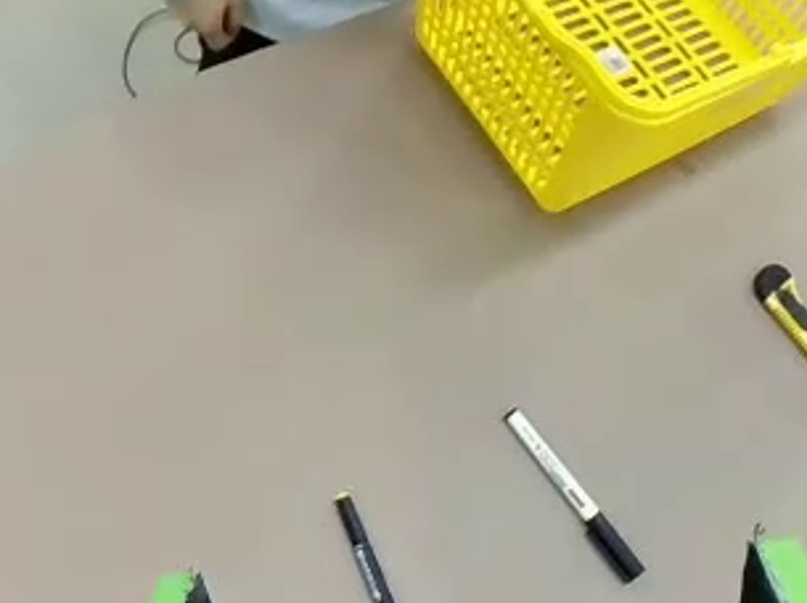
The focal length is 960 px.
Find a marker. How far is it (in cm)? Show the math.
Location: (601, 532)
Edge pixels: (510, 414), (636, 578)
Apparent span = √((636 − 510)² + (578 − 414)²) = 207 px
Physical span ≈ 13.7 cm
Depth = focal length × physical span ÷ apparent span = 960 × 13.7 ÷ 207 = 63.5 cm
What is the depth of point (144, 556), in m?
0.55
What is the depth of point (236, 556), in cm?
55.6
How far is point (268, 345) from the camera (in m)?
0.62
